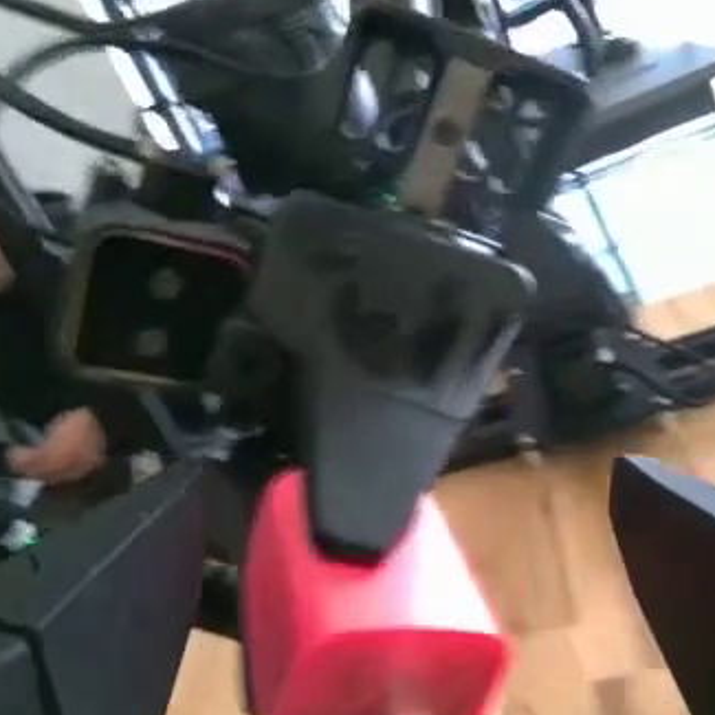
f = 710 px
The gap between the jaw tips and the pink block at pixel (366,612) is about 0.8in.
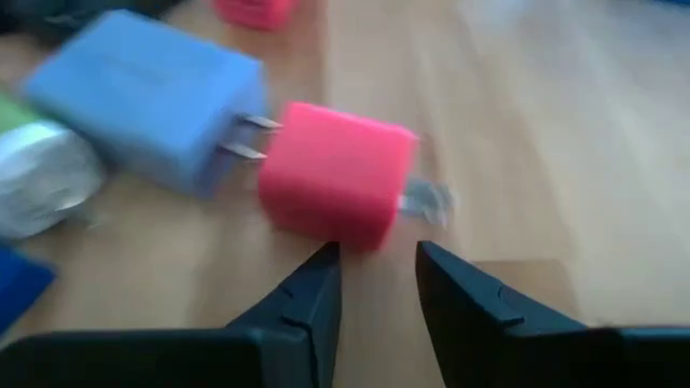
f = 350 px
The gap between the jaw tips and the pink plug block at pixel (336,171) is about 1.2in.
